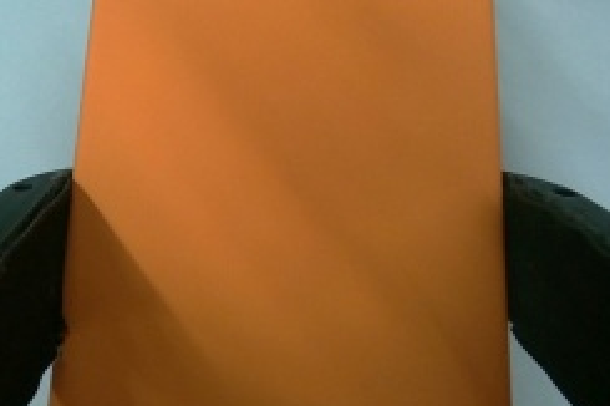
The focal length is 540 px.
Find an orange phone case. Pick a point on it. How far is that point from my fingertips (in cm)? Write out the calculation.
Where the fingertips would meet: at (271, 190), depth ≈ 11.2 cm
Orange phone case: at (285, 307), depth ≈ 7.8 cm
Ahead = object depth − fingertip depth = 7.8 − 11.2 = -3.4 cm
Right of the fingertips ≈ -0.1 cm
Down from the fingertips ≈ 1.5 cm
Straight-line distance = √(ahead² + right² + down²) = √((-3.4)² + (-0.1)² + 1.5²) = 3.7 cm
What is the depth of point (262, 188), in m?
0.082
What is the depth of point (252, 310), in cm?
7.8
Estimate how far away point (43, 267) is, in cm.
7.4
